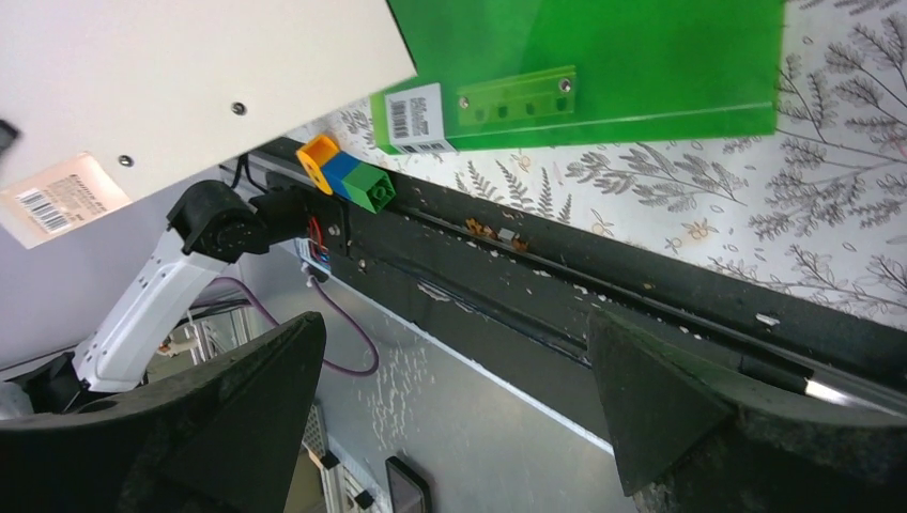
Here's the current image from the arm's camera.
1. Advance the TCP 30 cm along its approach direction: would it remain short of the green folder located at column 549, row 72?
nope
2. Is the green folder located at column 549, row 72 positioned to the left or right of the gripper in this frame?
right
